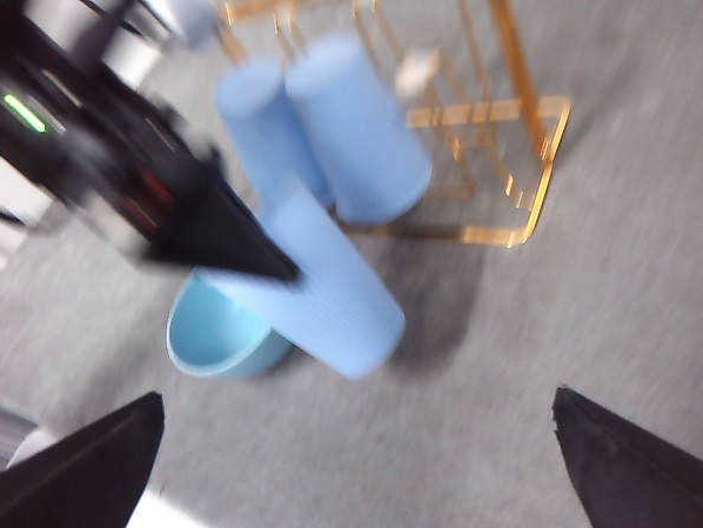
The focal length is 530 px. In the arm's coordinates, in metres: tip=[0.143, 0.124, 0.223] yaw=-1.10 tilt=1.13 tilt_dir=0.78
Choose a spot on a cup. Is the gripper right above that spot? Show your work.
Cup: at (376, 165)
Where the gripper would land: below the image
Error right in the image: about -0.057 m
Error up in the image: about 0.241 m
Image right, in the arm's axes = (cos(yaw), sin(yaw)) = (cos(-1.10), sin(-1.10)) = (0.454, -0.891)
Image up, in the arm's axes = (-sin(yaw), cos(yaw)) = (0.891, 0.454)
Move = error right * image right + error up * image up = -0.057 * (0.454, -0.891) + 0.241 * (0.891, 0.454) = (0.189, 0.160) m
Target = tip + move = (0.143, 0.124) + (0.189, 0.160) = (0.332, 0.284) m
Length of the move = sqrt(0.189^2 + 0.160^2) = 0.248 m
Lined up (within 0.02 m)? 0.248 >= 0.02, so no
